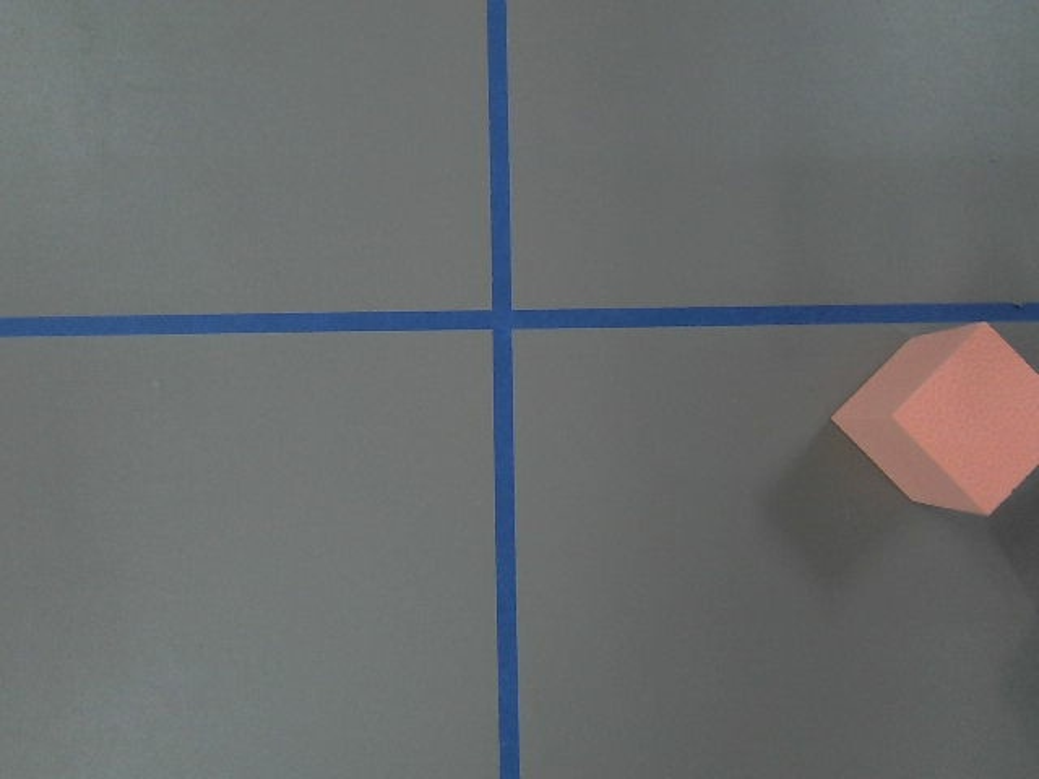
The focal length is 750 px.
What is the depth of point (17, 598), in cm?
37.7
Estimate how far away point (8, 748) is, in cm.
37.5
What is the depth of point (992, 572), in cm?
38.5
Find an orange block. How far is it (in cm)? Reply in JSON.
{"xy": [945, 417], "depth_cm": 32.3}
